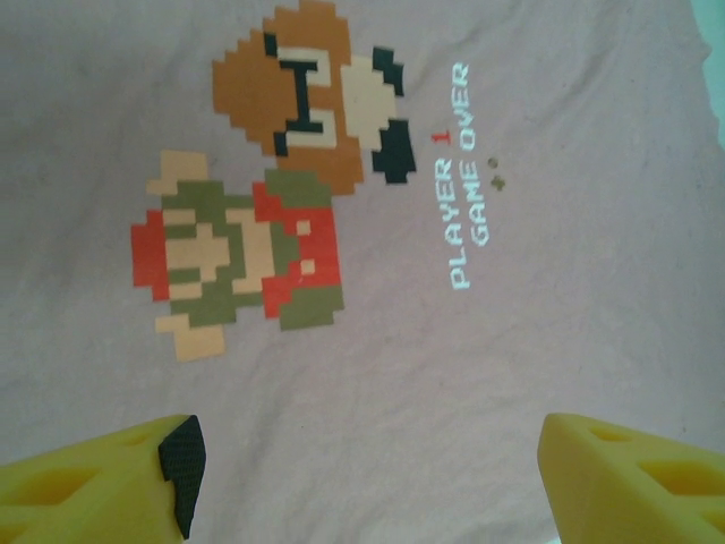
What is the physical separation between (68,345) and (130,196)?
6.8cm

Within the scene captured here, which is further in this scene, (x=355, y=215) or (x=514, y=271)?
(x=514, y=271)

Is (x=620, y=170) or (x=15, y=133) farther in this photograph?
(x=620, y=170)

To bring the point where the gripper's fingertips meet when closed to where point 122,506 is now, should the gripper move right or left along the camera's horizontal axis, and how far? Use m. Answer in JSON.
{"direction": "left", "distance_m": 0.038}

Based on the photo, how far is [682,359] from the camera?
34.7 cm

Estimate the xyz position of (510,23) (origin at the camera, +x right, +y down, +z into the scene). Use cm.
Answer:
(10.6, -17.8, 31.7)

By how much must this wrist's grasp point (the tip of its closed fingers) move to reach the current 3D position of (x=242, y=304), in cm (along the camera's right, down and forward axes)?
(-5.9, -1.9, 11.9)

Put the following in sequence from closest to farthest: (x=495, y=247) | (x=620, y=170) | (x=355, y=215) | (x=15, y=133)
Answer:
(x=15, y=133), (x=355, y=215), (x=495, y=247), (x=620, y=170)

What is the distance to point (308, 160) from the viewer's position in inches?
9.32

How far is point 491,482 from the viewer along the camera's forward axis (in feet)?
0.839

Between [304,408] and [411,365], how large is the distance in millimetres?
64

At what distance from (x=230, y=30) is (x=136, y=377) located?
177 millimetres

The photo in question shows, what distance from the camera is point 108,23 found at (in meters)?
0.204

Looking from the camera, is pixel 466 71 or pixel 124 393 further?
pixel 466 71

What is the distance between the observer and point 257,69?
0.231 metres

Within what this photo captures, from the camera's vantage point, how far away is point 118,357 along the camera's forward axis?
187mm

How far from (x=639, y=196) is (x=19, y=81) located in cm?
40.2

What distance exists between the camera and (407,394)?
24.0 cm

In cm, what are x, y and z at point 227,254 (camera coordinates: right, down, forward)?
(-6.5, -0.8, 21.2)

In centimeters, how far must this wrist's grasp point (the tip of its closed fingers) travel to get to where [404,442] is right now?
15.4

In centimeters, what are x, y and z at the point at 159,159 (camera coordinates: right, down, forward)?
(-9.5, -5.2, 20.6)

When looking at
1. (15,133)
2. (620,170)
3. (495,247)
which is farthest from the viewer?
(620,170)

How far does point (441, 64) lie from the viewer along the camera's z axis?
0.284m

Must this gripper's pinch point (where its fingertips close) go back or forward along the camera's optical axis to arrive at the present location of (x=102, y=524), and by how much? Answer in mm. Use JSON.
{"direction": "back", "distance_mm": 32}

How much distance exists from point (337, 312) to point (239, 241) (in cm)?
6.0

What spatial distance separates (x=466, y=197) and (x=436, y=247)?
0.041 m

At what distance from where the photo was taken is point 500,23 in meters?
0.312
